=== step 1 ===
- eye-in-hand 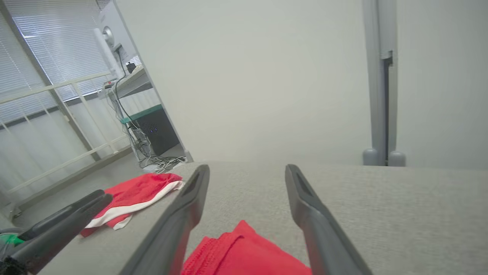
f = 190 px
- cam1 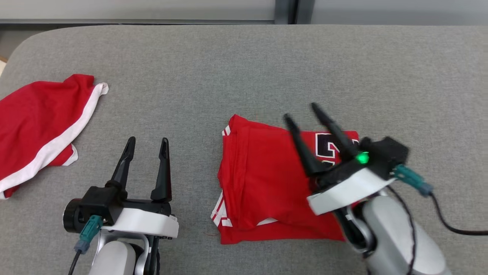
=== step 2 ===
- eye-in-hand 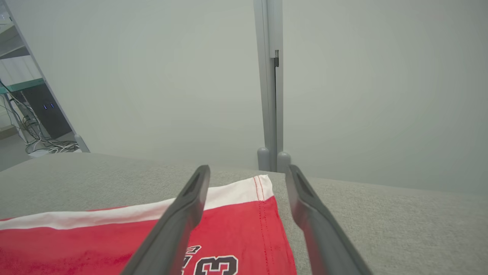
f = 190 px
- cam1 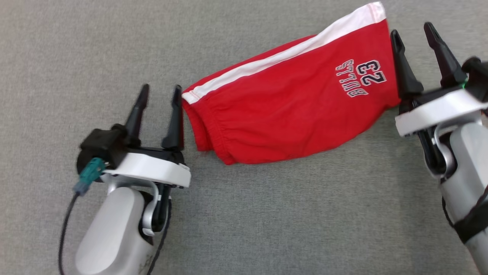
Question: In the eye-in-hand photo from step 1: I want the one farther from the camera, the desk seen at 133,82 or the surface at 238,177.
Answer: the desk seen at 133,82

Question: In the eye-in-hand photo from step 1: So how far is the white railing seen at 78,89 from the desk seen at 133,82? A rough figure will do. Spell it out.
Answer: six feet

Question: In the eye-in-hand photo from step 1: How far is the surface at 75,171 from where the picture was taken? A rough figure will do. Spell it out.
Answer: eight feet

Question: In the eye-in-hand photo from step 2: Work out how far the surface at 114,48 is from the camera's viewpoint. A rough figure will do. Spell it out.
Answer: two feet

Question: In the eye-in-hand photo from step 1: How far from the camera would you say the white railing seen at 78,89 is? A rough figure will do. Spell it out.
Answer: eight feet

